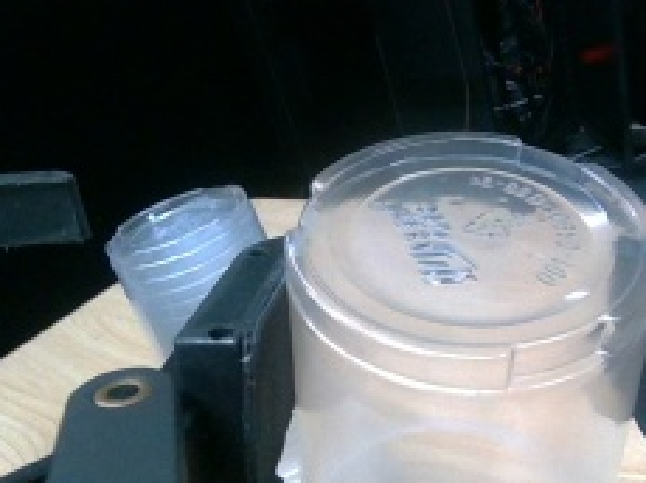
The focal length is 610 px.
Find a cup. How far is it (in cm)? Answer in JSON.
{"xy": [172, 248], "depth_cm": 19.6}
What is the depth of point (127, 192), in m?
1.26
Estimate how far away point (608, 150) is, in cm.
205.1
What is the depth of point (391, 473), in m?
0.07
